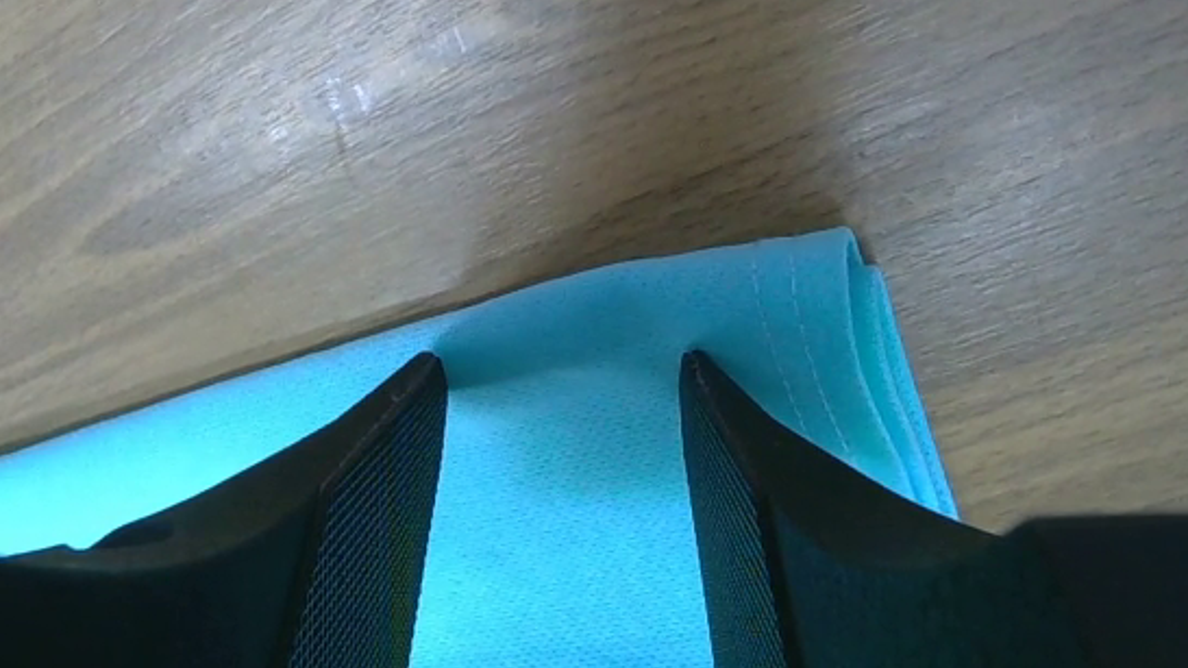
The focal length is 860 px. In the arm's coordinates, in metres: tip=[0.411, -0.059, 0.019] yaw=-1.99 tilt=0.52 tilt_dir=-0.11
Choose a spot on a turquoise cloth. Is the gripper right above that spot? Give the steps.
Turquoise cloth: pixel (560, 662)
Spot straight below the gripper: (564, 357)
Error right in the image ~ -0.004 m
Error up in the image ~ -0.077 m
Image right, in the arm's axes = (cos(yaw), sin(yaw)) = (cos(-1.99), sin(-1.99)) = (-0.407, -0.913)
Image up, in the arm's axes = (-sin(yaw), cos(yaw)) = (0.913, -0.407)
Move = error right * image right + error up * image up = -0.004 * (-0.407, -0.913) + (-0.077) * (0.913, -0.407) = (-0.069, 0.035) m
Goal = tip + move = (0.411, -0.059) + (-0.069, 0.035) = (0.342, -0.024) m
Length of the move = sqrt((-0.069)**2 + 0.035**2) = 0.077 m
Lined up (within 0.02 m)? 0.077 >= 0.02, so no
